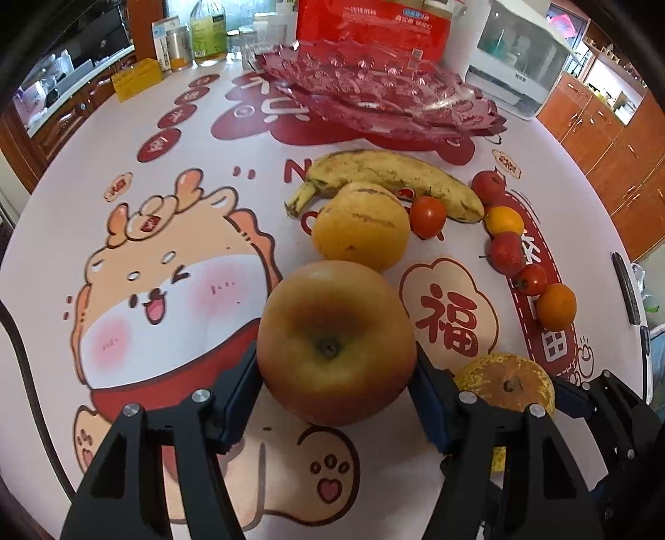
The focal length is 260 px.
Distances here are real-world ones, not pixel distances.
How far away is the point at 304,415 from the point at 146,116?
41.7cm

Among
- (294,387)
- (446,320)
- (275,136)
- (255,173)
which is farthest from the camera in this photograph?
(275,136)

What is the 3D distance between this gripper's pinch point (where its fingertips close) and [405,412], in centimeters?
6.1

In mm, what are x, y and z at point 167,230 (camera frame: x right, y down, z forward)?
(-125, -39, 164)

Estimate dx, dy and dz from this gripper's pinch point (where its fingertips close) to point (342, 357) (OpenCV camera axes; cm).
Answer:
(0.4, -0.9, -4.8)

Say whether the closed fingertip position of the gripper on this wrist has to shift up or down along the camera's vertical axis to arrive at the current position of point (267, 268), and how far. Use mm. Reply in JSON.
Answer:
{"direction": "up", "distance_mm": 43}

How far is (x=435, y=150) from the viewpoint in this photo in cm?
24.2

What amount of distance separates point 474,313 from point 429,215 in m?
0.077

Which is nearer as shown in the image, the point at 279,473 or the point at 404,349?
the point at 404,349

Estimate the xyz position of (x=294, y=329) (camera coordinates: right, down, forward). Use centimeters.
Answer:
(-1.2, 1.6, 8.5)

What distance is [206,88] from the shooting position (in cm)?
27.4

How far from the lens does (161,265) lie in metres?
0.152

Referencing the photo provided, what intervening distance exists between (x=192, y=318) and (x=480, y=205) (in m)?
0.226

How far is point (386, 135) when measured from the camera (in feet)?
0.643

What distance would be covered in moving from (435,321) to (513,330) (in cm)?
7.5

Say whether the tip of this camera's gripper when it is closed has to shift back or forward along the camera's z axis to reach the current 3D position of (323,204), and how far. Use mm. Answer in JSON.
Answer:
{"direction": "forward", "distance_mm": 55}

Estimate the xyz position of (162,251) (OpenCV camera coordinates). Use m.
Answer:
(-0.122, -0.022, 0.156)

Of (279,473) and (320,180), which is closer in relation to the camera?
(279,473)

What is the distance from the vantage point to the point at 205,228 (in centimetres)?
16.8

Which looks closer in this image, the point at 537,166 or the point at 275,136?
the point at 275,136

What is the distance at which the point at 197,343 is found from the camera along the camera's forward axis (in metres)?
0.134

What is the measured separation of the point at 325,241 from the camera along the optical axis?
0.134 m

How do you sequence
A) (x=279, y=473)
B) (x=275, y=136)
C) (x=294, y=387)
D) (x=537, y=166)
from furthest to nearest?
(x=537, y=166) → (x=275, y=136) → (x=279, y=473) → (x=294, y=387)

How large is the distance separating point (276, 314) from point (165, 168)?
214 mm

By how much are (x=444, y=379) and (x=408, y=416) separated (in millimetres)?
63

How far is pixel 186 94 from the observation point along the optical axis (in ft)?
0.872

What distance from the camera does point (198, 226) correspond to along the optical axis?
6.60 inches
